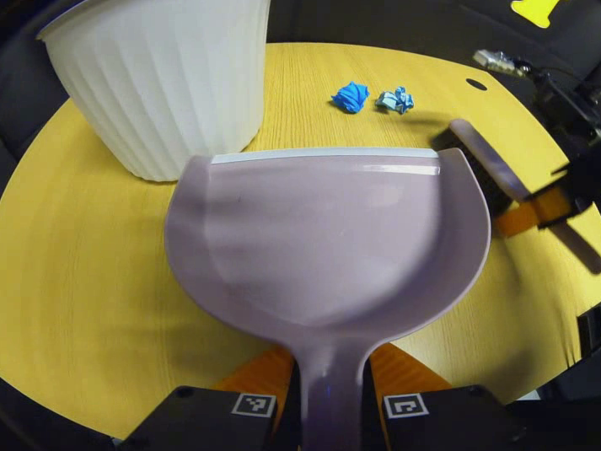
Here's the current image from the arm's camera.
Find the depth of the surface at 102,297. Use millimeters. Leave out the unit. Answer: 205
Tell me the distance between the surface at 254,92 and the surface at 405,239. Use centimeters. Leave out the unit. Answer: 21.0
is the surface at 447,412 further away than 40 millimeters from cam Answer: Yes
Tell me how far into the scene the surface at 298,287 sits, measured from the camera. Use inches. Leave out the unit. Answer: 6.0
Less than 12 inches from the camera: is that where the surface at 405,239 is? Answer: Yes
